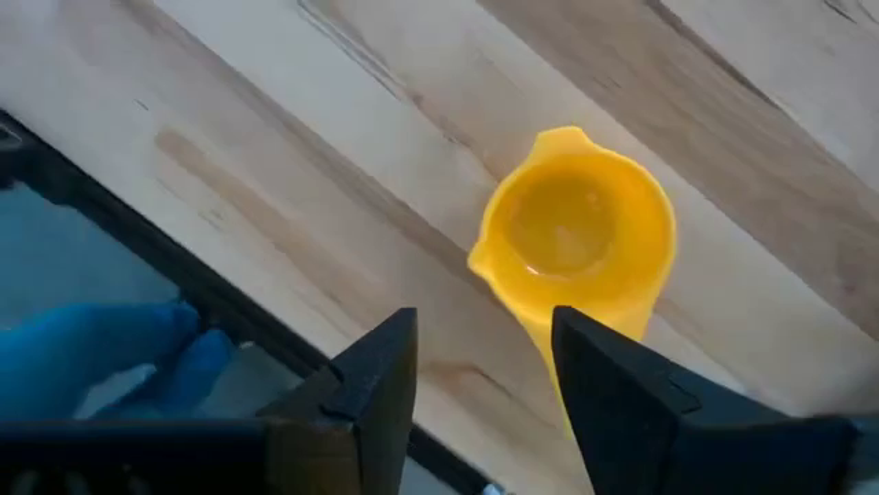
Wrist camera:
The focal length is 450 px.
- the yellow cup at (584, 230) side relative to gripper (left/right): right
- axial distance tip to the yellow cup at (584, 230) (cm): 9.7
